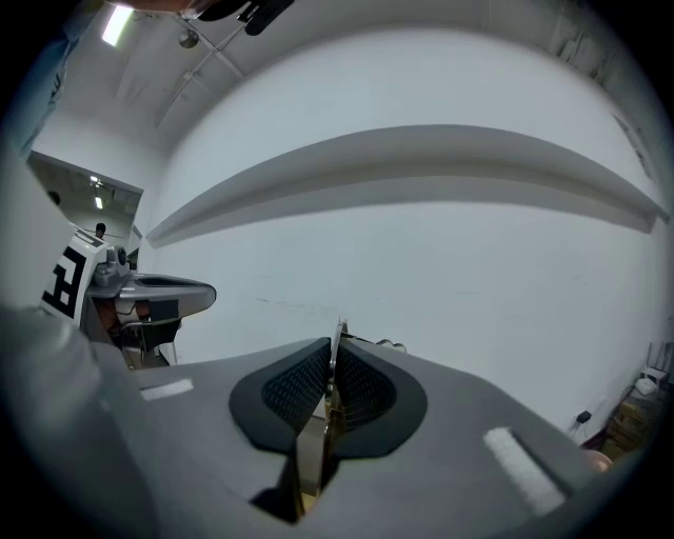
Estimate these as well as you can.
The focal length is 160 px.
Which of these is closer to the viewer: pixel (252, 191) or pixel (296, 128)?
Between pixel (296, 128) and pixel (252, 191), the nearer to the camera turns out to be pixel (296, 128).
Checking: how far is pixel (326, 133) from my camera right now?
The depth of pixel (326, 133) is 0.400 m.
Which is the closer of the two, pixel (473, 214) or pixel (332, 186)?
Between pixel (332, 186) and pixel (473, 214), the nearer to the camera turns out to be pixel (473, 214).
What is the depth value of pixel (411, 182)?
From the viewpoint of this photo, pixel (411, 182) is 0.469 m away.
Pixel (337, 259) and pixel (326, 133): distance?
In the real scene, pixel (337, 259) and pixel (326, 133) are separated by 0.405 m, point to point.
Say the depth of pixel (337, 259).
Pixel (337, 259) appears at a camera distance of 0.526 m.
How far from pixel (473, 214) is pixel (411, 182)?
A straight line from pixel (411, 182) to pixel (473, 214) would be 0.227 m long.
